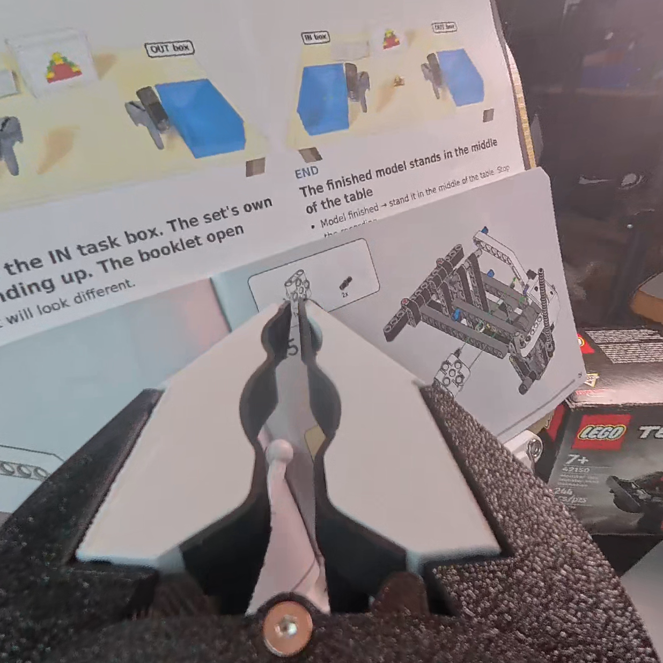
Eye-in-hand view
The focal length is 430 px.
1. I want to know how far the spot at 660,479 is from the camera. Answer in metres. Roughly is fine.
0.31 metres.
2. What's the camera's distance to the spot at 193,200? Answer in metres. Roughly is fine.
0.15 metres.
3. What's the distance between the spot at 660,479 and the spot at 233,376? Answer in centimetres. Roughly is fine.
34 centimetres.
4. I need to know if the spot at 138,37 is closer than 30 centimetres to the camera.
Yep.
